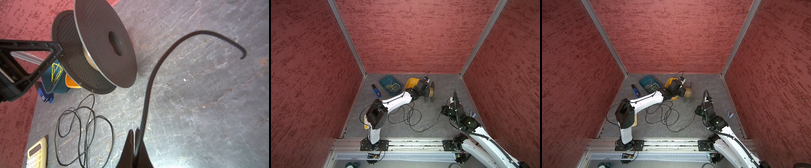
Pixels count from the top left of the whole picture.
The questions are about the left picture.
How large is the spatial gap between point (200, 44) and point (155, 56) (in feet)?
0.36

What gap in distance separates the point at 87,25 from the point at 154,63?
7.23 inches

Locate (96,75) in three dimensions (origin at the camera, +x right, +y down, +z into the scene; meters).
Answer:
(-0.085, -0.014, 0.220)

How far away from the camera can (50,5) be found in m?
0.44

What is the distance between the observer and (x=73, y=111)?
0.38 m

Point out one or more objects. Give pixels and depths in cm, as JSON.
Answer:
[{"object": "pale yellow calculator", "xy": [36, 155], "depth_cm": 40.1}]

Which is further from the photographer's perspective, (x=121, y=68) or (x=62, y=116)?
(x=62, y=116)

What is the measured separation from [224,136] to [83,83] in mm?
280

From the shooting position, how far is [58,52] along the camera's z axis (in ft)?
0.50

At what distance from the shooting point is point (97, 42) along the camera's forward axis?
0.591 feet

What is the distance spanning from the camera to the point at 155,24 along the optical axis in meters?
0.31

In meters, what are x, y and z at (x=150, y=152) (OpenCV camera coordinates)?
(0.040, 0.156, 0.220)

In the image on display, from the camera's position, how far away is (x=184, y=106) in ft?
0.69

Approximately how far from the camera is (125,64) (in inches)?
9.54

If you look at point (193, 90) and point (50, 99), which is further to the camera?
point (50, 99)

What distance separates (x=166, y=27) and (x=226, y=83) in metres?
0.20

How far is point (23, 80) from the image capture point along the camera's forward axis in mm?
119
